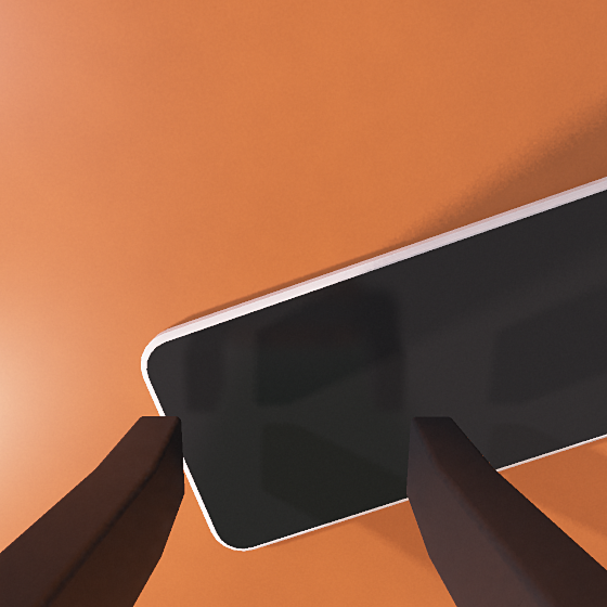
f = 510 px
Prompt: Could you estimate how far the phone seen at column 386, row 356 is from the camera (meters)? Use a full sentence.
Response: Looking through the camera, the phone seen at column 386, row 356 is about 0.137 metres away.

Prompt: What's the z-distance of pixel column 2, row 501 from the camera (meters)? Use a full sentence.
Response: Relative to the camera, pixel column 2, row 501 sits at a depth of 0.153 metres.

Prompt: What is the depth value of pixel column 480, row 171 (meters)? Use a full sentence.
Response: Relative to the camera, pixel column 480, row 171 sits at a depth of 0.135 metres.

Prompt: Pick the nearer of pixel column 320, row 16 and pixel column 578, row 453. Use a full sentence.
Response: From the camera's viewpoint, the closer of pixel column 320, row 16 and pixel column 578, row 453 is pixel column 320, row 16.

